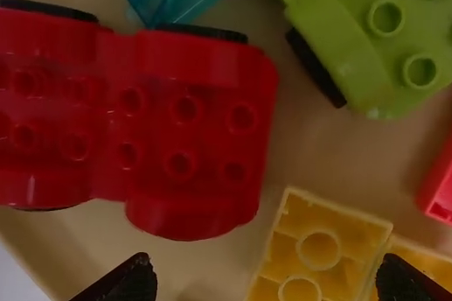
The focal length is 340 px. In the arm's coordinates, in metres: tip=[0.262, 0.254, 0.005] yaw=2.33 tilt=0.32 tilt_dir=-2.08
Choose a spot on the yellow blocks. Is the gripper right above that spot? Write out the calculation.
Yellow blocks: pixel (312, 273)
Going straight down, the gripper lands at: (268, 254)
Gap right in the picture ~ 0.014 m
Gap up in the picture ~ -0.005 m
Picture right, in the arm's axes = (cos(yaw), sin(yaw)) = (cos(2.33), sin(2.33)) = (-0.688, 0.725)
Picture up, in the arm's axes = (-sin(yaw), cos(yaw)) = (-0.725, -0.688)
Move = gap right * picture right + gap up * picture up = 0.014 * (-0.688, 0.725) + (-0.005) * (-0.725, -0.688) = (-0.006, 0.014) m
New position = tip + move = (0.262, 0.254) + (-0.006, 0.014) = (0.256, 0.268) m
Distance to move = sqrt((-0.006)**2 + 0.014**2) = 0.015 m
Lined up (within 0.02 m)? 0.015 < 0.02, so yes
